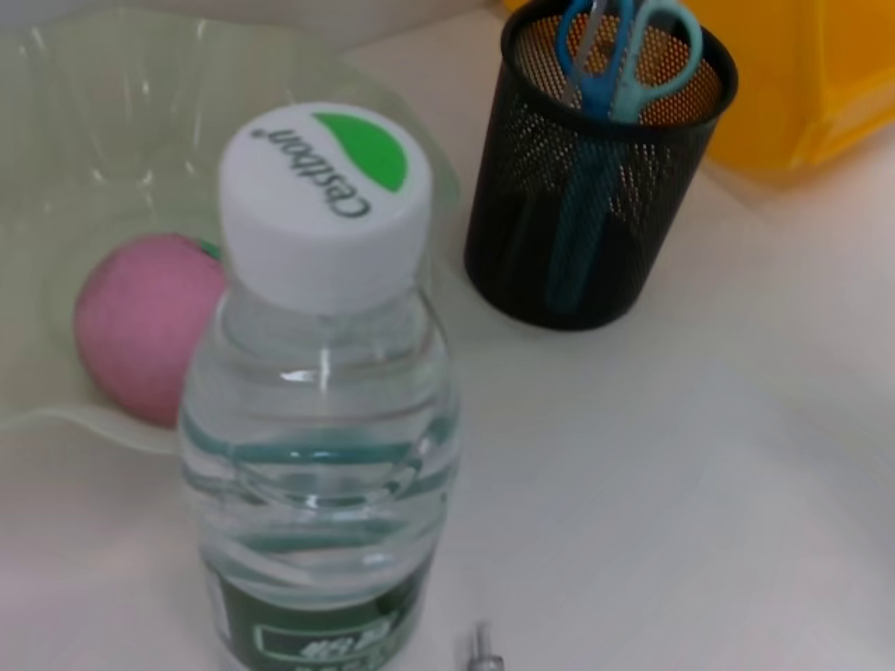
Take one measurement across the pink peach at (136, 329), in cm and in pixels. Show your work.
Real size: about 5.7 cm
Endpoints: (112, 399), (171, 233)
Apparent size = sqrt((171 - 112)^2 + (399 - 233)^2) = 176 px
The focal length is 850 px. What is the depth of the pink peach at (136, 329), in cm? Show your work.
Distance from the camera = focal length * real size / apparent size = 850 * 5.7 / 176 = 27.5 cm
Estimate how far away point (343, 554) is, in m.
0.171
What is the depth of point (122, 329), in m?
0.263
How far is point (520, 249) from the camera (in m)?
0.329
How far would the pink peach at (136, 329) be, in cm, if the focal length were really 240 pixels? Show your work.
Distance from the camera = focal length * real size / apparent size = 240 * 5.7 / 176 = 7.8 cm
